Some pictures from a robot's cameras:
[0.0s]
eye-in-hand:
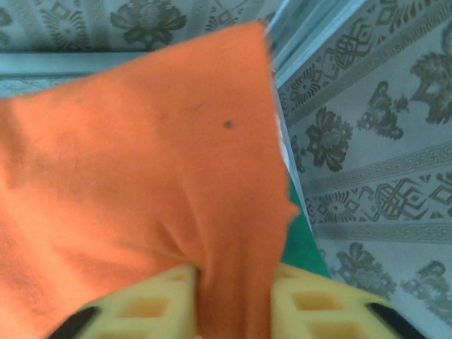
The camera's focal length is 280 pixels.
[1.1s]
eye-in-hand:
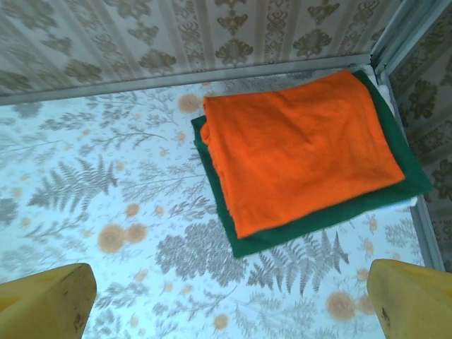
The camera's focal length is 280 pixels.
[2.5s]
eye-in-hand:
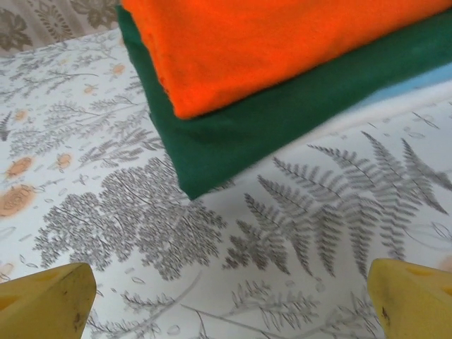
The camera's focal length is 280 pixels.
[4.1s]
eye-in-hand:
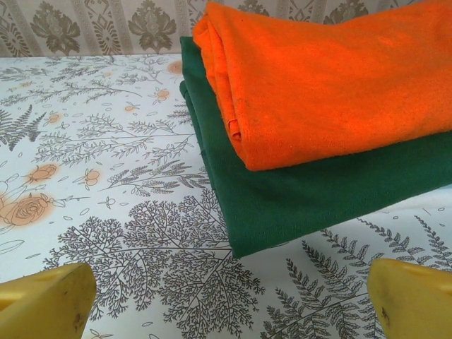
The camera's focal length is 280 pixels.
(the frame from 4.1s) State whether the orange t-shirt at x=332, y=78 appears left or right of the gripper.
right
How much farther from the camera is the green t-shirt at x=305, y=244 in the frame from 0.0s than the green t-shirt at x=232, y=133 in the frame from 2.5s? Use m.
0.039
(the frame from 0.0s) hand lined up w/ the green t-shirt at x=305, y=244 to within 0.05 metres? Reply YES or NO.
NO
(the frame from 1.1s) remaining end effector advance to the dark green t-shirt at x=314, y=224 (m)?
0.236
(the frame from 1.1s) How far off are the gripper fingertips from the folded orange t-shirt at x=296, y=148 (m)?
0.302
